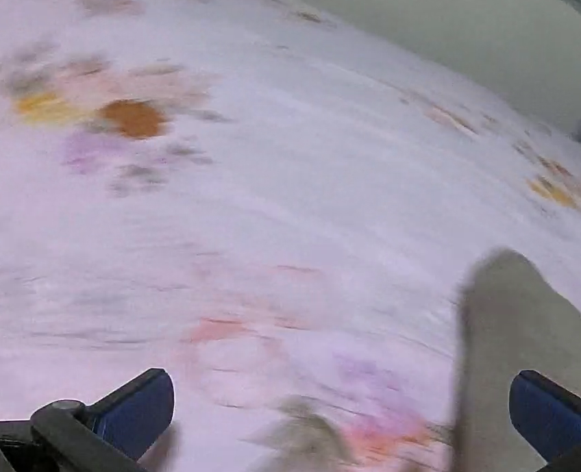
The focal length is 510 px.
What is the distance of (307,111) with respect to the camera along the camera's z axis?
0.567 meters

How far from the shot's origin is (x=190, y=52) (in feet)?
1.933

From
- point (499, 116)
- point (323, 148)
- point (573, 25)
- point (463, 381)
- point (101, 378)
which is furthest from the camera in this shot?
point (573, 25)

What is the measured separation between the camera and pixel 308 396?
0.795 feet

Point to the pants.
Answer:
[522,346]

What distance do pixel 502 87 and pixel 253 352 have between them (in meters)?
1.737

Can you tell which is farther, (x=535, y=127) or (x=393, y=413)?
(x=535, y=127)

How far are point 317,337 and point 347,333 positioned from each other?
2.1 cm

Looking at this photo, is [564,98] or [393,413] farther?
[564,98]

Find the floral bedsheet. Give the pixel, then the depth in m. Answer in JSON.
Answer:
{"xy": [138, 223], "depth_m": 0.306}

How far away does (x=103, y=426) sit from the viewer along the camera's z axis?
0.329 ft

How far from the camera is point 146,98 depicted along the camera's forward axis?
452 millimetres

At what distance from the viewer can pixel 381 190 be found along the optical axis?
474 millimetres

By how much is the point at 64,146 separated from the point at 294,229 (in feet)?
0.587

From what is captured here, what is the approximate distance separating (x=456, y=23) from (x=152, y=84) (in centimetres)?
145.3

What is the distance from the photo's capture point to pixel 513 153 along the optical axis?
816mm

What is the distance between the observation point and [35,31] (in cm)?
47.1

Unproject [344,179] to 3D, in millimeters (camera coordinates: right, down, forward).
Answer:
(49, -52, 466)

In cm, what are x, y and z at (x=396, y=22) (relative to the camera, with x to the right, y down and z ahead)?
(35.0, -73.7, 163.1)
